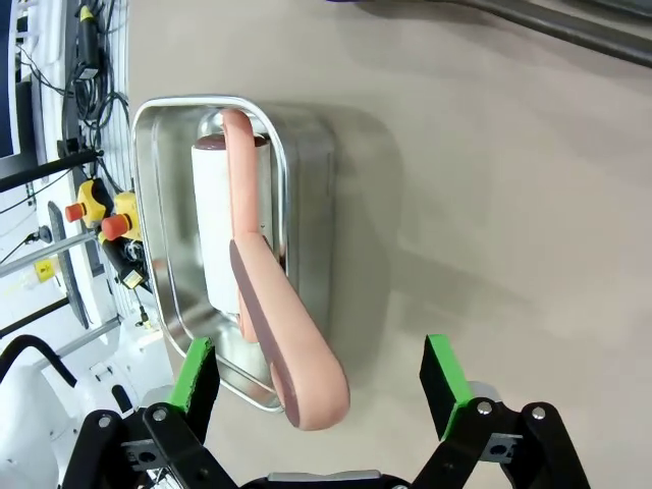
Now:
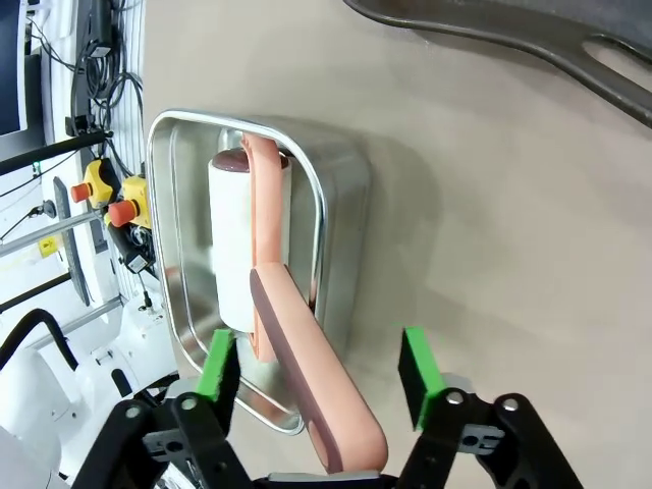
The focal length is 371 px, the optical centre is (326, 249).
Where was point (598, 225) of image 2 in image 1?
[556, 162]
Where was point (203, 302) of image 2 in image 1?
[191, 293]
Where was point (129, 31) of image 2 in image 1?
[115, 52]
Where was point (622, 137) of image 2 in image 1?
[566, 74]
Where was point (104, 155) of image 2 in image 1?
[96, 175]
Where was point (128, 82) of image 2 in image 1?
[116, 101]
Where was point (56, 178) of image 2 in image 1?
[50, 203]
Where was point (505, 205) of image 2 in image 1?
[463, 155]
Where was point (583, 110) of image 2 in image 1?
[524, 55]
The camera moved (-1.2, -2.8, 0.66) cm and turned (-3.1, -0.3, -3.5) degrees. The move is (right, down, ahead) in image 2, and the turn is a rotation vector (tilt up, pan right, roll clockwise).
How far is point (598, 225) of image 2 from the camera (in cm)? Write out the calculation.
In image 1: (556, 162)
Lens distortion: too large to triangulate
Estimated depth ≈ 12.4 cm
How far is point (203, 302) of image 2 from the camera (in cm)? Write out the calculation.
In image 1: (191, 293)
Lens distortion: too large to triangulate
Estimated depth ≈ 26.6 cm
